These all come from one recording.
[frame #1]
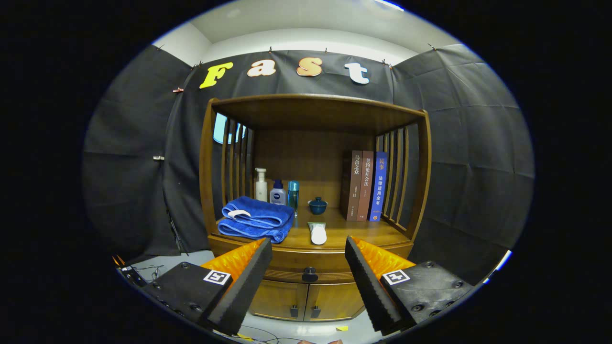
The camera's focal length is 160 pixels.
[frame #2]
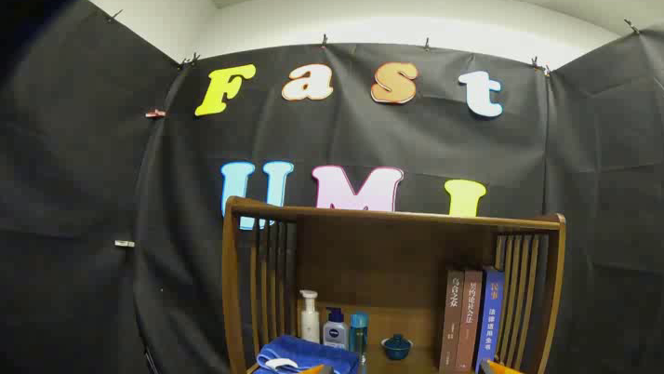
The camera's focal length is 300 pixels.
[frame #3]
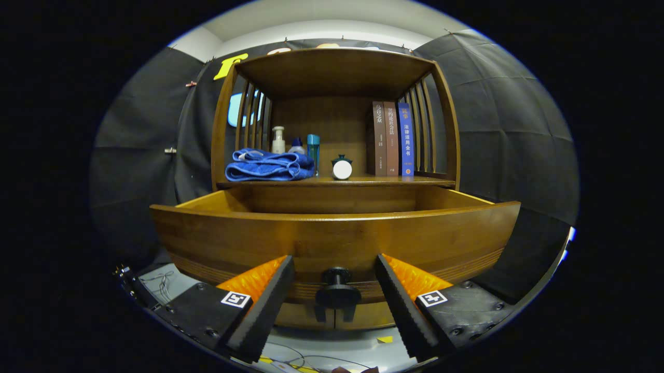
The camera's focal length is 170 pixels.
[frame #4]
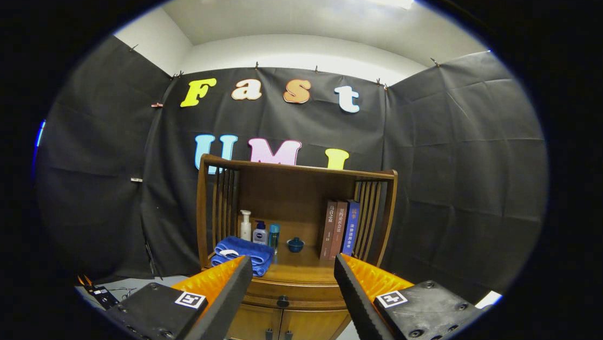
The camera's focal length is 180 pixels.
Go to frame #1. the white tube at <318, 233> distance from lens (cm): 34
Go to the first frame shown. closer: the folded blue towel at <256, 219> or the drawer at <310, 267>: drawer
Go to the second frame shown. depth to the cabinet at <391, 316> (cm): 70
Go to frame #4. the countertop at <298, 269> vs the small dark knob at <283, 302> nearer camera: small dark knob
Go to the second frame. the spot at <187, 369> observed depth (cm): 112
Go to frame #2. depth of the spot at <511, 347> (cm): 45
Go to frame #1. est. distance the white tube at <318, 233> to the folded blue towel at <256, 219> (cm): 16
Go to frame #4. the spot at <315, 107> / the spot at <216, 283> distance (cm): 129
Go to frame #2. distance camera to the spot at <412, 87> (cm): 124
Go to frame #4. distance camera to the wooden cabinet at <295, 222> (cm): 76
